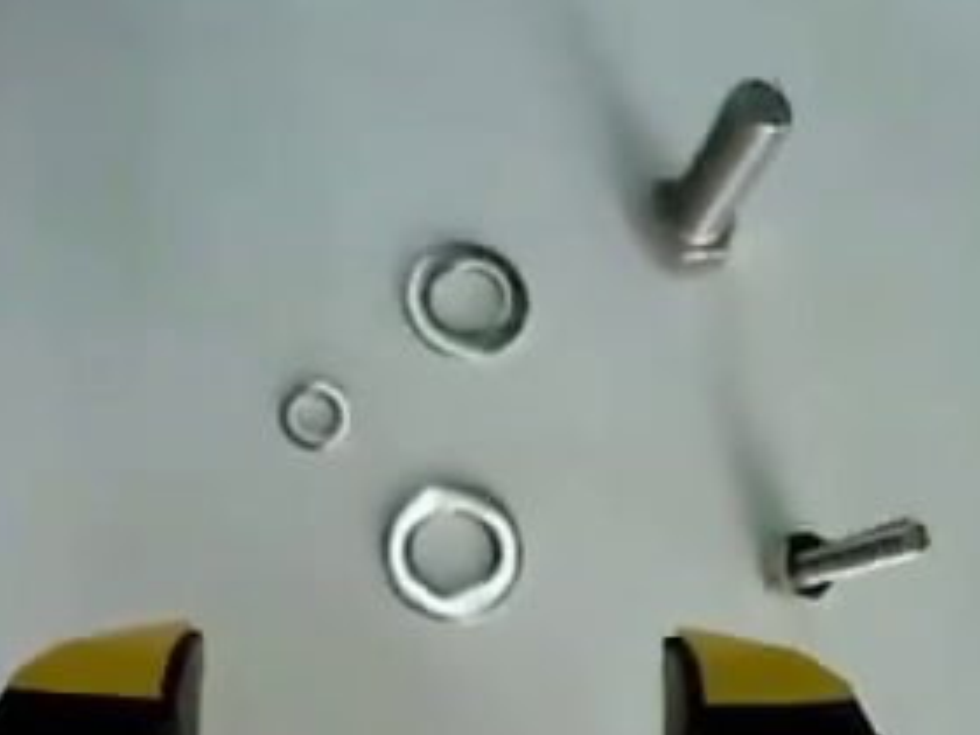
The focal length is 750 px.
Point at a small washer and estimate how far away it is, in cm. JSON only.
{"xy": [446, 264], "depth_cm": 21.7}
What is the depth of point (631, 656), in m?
0.172
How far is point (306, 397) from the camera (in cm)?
20.0
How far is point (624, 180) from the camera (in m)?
0.233
